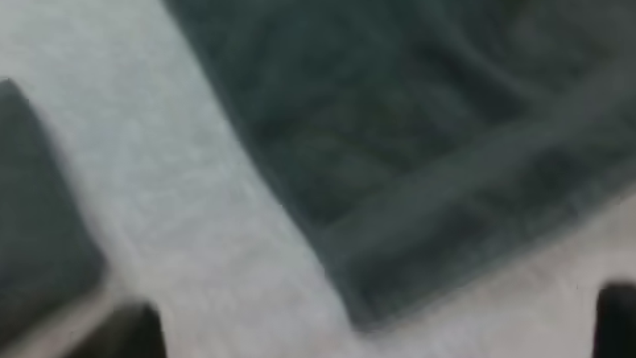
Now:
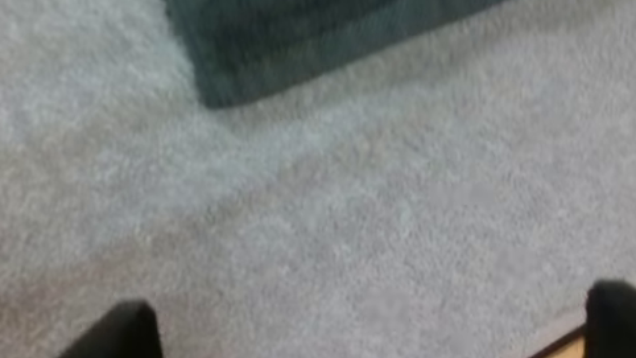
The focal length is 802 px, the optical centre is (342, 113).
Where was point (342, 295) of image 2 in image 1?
out of view
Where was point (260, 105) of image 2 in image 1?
[396, 330]
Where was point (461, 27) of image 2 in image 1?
[541, 252]
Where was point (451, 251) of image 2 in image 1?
out of view
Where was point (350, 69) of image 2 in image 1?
[459, 295]
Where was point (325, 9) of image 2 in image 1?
[435, 253]
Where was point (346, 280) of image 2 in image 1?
out of view
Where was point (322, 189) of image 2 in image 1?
out of view
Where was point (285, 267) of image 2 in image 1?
out of view
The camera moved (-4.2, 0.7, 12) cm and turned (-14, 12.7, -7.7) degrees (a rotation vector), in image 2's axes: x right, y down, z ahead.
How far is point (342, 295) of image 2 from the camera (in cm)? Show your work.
Match in image 1: out of view, so can't triangulate
Estimated depth ≈ 27.8 cm
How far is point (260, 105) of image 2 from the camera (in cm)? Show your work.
Match in image 1: (396, 330)
Lens distortion: small
With the camera's turn undone = (396, 330) rotated by (14, -12.7, 7.7) degrees = (202, 123)
Shift in x = 202 - 260 = -58 px
Pixels from centre = 202 - 342 = -140 px
Depth = (focal length · move right - pixels from centre · move ahead) / shift = (802 · (-4.2) - (-140) · 12) / (-58) = (-3368.4 - (-1680)) / (-58) = -1688.4 / (-58) = 29.1 cm
